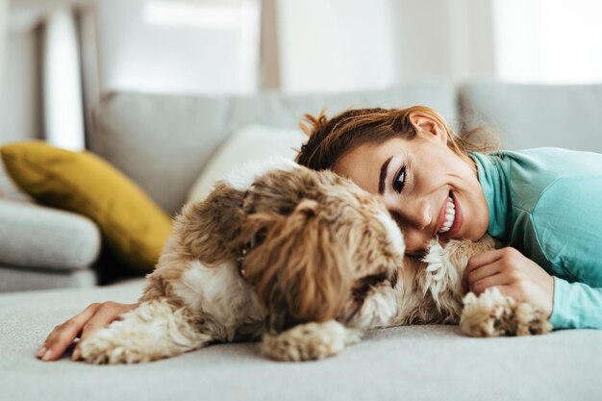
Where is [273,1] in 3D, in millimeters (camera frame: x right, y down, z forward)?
(-219, -1590, 5020)

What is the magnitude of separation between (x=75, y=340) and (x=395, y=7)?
4.70 metres

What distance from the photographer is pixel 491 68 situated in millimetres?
4648

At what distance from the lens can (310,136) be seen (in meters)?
2.06

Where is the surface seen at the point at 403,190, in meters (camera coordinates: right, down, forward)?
(0.27, -0.02, 1.63)

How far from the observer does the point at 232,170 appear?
154 cm

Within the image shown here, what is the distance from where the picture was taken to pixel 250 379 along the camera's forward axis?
1.11m

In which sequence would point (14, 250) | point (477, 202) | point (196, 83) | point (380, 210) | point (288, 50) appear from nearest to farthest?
point (380, 210) → point (477, 202) → point (14, 250) → point (288, 50) → point (196, 83)

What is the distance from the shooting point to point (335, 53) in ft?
16.7

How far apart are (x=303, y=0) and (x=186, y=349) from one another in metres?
4.07

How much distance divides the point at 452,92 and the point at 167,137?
1542mm

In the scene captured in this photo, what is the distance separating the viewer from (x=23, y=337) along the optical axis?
155 cm

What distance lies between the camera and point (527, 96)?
10.2 ft

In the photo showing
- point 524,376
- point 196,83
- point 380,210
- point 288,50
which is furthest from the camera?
point 196,83

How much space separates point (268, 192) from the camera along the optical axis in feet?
4.37

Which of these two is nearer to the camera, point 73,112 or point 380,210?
point 380,210

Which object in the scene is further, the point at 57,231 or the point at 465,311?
the point at 57,231

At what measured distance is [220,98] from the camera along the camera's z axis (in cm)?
354

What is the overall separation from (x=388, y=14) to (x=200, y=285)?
4.61 meters

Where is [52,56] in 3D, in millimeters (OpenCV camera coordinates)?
(-2820, -1636, 7129)

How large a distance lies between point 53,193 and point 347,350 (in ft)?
6.97

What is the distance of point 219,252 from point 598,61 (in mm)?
3357
